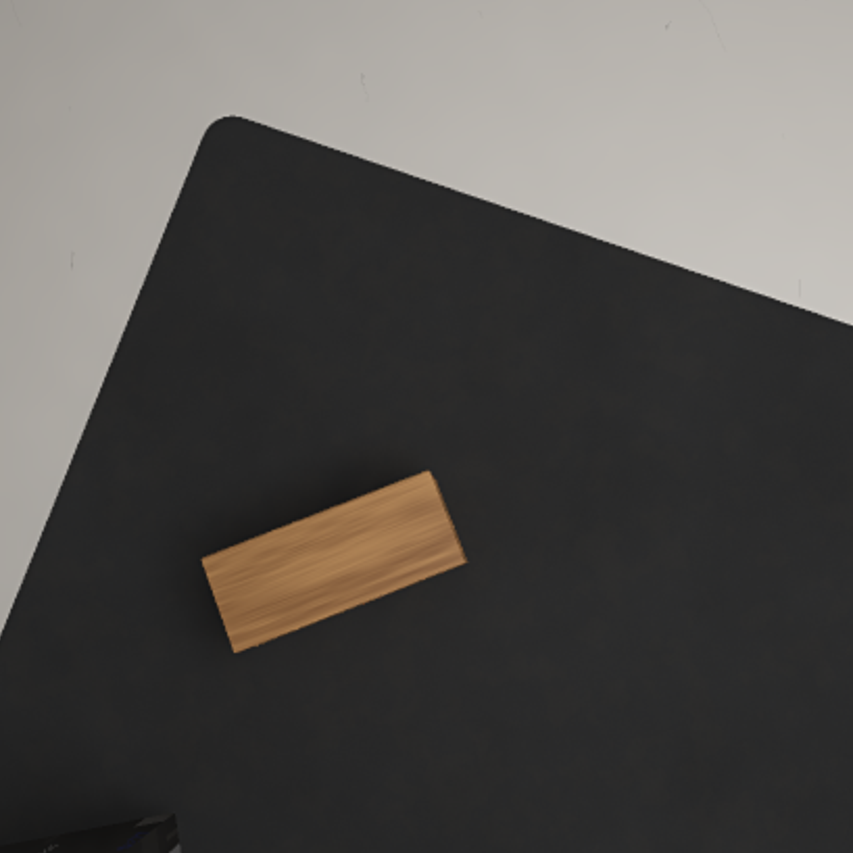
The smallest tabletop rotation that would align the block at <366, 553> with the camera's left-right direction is 21 degrees.
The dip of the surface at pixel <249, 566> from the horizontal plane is 0 degrees.
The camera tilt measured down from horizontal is 82 degrees.
